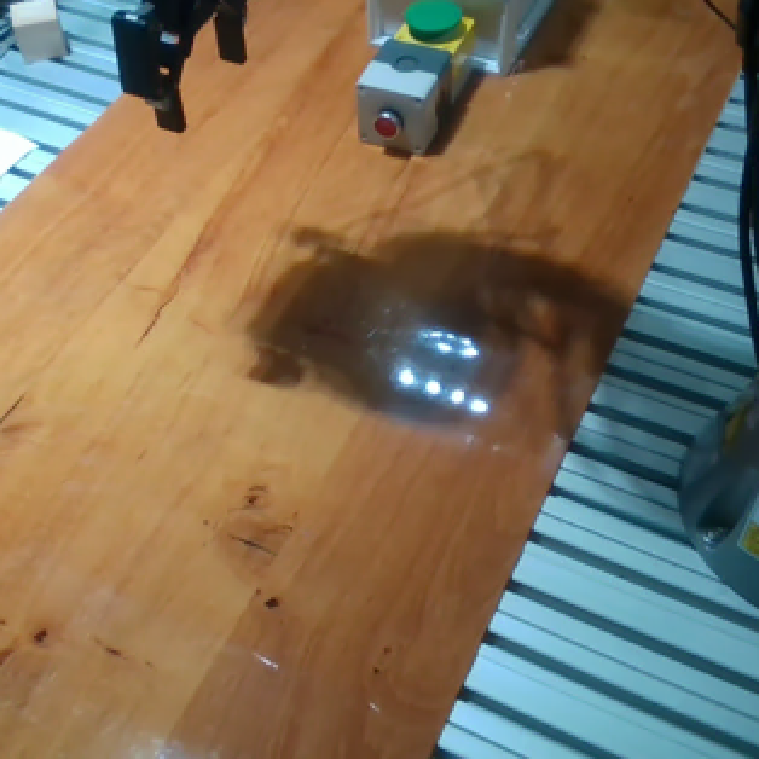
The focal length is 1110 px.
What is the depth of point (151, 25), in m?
0.724
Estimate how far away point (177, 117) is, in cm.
79.6
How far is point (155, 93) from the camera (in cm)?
75.5
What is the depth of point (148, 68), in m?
0.739
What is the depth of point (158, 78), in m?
0.752
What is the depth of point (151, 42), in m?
0.731
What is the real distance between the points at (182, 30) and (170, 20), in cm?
1.4
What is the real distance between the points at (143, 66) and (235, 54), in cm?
13.2
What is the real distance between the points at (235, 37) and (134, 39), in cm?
13.1
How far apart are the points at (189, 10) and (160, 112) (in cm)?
7.5
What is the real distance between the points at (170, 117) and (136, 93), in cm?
3.9
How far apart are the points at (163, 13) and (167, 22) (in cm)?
0.9
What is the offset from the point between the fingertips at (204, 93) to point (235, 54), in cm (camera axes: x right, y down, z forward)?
2.2, -3.4, 1.8
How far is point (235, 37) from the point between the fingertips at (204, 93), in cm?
4.9
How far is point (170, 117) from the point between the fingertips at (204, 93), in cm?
5.6
